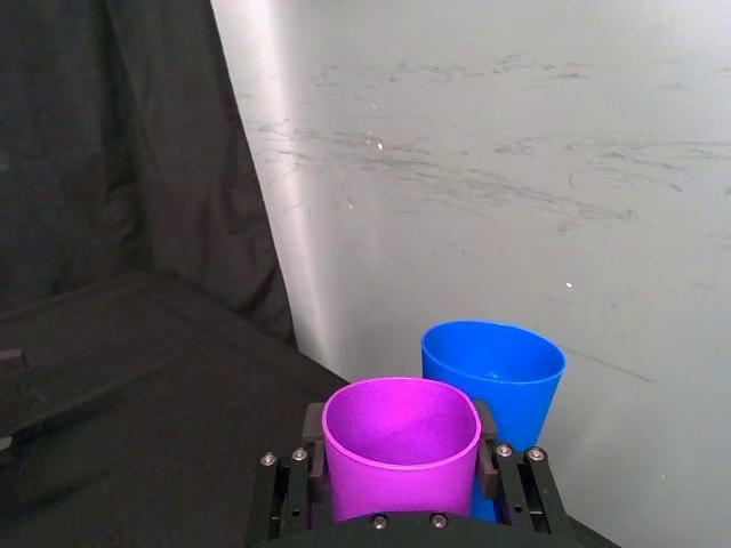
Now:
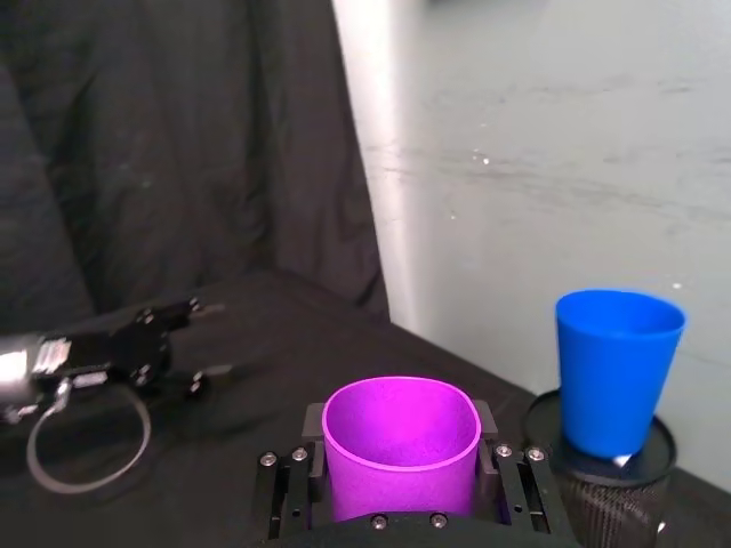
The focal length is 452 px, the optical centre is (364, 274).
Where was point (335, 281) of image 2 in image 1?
[225, 278]
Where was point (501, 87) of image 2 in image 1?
[392, 64]
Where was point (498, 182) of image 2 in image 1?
[393, 169]
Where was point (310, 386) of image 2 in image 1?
[157, 428]
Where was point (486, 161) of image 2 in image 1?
[380, 146]
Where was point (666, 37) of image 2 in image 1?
[554, 14]
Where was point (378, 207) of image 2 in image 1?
[274, 193]
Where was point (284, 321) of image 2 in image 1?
[146, 338]
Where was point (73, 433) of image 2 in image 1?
out of view
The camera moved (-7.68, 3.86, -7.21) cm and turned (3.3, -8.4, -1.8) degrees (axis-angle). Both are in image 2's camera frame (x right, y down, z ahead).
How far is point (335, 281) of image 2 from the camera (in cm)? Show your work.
Same point in image 1: (225, 278)
Lens distortion: small
Corrected for the turn = (225, 278) rotated by (-3.3, 8.4, 1.8) degrees = (294, 300)
Shift in x = 294 - 335 = -41 px
Pixels from centre = 294 - 364 = -70 px
Depth = (focal length · move right - pixels from centre · move ahead) / shift = (452 · (-7.68) - (-70) · (-7.21)) / (-41) = (-3471.36 - 504.7) / (-41) = -3976.06 / (-41) = 97.0 cm
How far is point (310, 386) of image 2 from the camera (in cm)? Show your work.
Same point in image 1: (157, 428)
Lens distortion: small
Corrected for the turn = (157, 428) rotated by (-3.3, 8.4, 1.8) degrees = (224, 443)
Shift in x = 224 - 310 = -86 px
Pixels from centre = 224 - 364 = -140 px
Depth = (focal length · move right - pixels from centre · move ahead) / shift = (452 · (-7.68) - (-140) · (-7.21)) / (-86) = (-3471.36 - 1009.4) / (-86) = -4480.76 / (-86) = 52.1 cm
